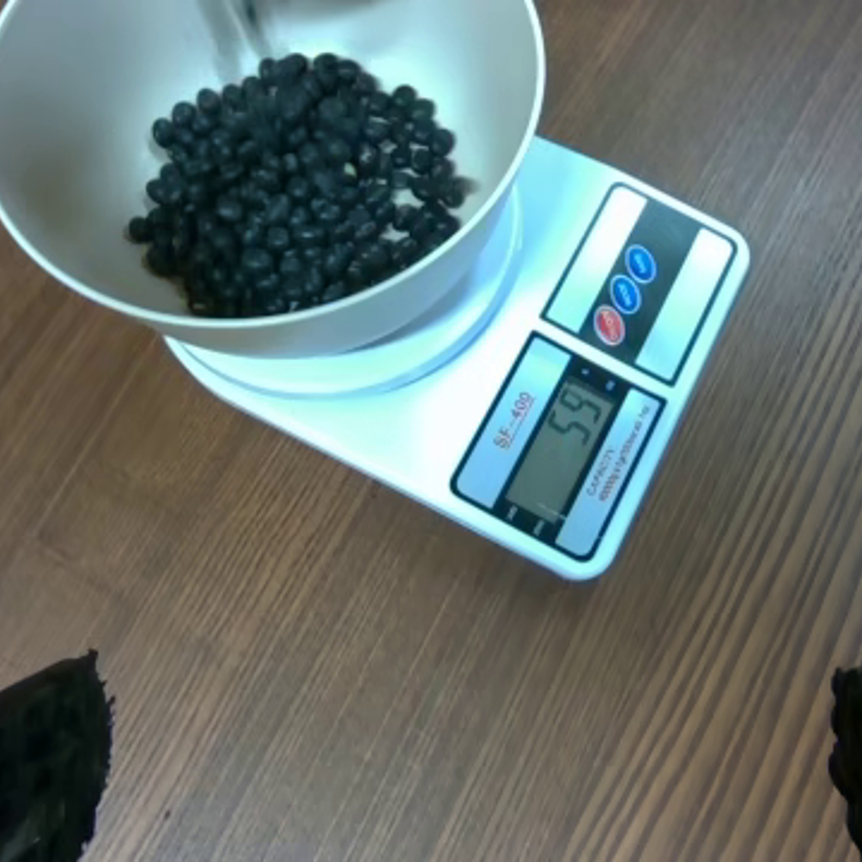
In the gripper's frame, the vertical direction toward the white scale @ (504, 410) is down.
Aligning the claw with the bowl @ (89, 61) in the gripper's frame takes 0.13 m left and 0.07 m up.
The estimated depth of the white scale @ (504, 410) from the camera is 0.28 m.
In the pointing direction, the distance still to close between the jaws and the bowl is 0.22 m.
